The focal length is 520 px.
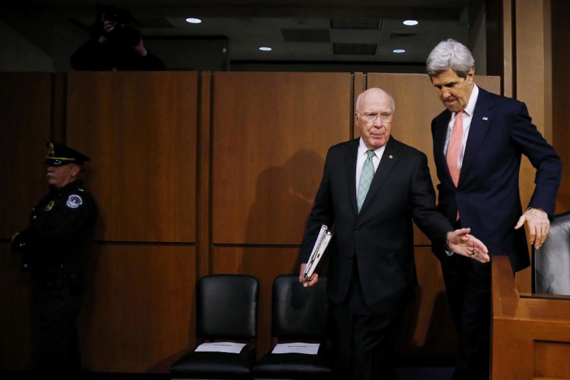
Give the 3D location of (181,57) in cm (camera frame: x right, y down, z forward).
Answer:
(-163, -211, 831)

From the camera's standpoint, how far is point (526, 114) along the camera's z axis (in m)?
2.37

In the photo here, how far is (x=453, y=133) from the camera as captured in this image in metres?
2.47

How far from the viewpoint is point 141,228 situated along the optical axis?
156 inches

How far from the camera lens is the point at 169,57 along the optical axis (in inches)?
329

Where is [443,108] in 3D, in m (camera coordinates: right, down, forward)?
(1.20, -0.62, 3.96)

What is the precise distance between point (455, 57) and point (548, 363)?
1.55 metres

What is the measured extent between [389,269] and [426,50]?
6.81 m

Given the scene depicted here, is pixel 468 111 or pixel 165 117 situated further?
pixel 165 117

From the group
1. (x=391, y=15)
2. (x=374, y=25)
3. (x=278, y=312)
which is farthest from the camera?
(x=374, y=25)

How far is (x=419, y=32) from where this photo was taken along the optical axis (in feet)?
25.0

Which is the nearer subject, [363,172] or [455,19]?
[363,172]

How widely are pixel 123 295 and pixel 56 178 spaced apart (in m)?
1.00

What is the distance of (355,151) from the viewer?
2826 mm

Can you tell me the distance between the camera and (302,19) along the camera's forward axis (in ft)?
22.1

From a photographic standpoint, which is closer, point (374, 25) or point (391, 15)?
point (391, 15)

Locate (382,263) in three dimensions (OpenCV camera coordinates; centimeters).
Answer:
(49, 37, 264)

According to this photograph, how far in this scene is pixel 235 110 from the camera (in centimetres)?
395

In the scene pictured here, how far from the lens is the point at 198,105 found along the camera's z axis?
3.97m

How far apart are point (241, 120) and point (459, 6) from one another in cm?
337

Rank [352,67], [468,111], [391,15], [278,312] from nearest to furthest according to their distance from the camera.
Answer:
[468,111] → [278,312] → [391,15] → [352,67]

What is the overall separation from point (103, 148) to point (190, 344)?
163 centimetres

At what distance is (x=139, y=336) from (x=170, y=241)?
75 cm
